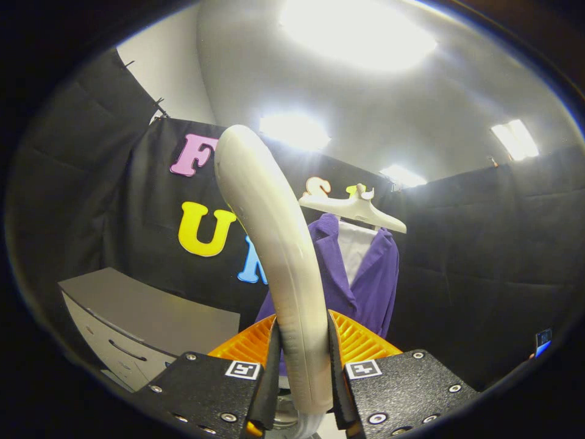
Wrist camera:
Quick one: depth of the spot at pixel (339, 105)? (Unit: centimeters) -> Somewhere near 189.0 cm.
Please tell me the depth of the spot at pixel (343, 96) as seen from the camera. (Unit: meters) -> The spot at pixel (343, 96) sits about 1.738 m away.
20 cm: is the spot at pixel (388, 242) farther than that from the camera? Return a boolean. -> True
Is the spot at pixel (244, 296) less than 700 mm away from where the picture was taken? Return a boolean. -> False
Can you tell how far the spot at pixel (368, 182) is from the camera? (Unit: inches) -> 52.0 in, roughly.
